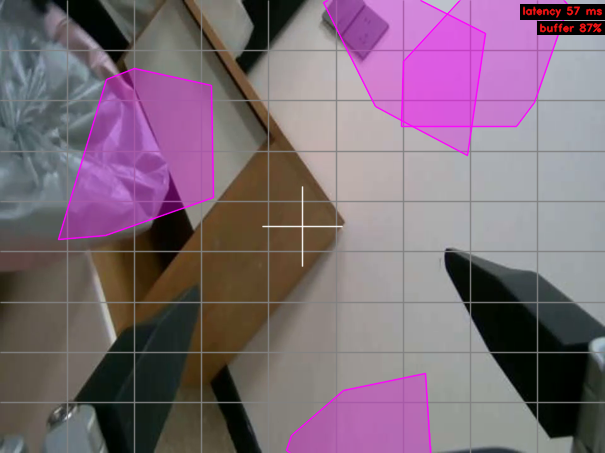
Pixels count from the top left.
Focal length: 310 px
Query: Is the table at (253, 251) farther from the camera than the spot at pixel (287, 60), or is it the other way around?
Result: spot at pixel (287, 60)
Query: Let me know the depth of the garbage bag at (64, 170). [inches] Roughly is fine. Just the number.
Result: 10
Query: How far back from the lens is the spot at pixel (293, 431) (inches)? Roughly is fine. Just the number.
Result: 26
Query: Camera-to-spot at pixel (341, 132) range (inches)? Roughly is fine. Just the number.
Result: 30
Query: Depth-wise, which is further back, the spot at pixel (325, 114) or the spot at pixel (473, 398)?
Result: spot at pixel (325, 114)
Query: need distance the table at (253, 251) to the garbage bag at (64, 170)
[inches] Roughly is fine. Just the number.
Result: 12
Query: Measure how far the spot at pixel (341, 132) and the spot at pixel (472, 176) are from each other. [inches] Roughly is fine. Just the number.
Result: 12
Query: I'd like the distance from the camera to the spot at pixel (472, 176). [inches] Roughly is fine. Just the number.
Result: 24
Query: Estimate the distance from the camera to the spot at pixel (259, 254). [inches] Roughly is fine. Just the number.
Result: 22
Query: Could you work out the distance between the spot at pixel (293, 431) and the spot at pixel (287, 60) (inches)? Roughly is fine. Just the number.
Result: 28
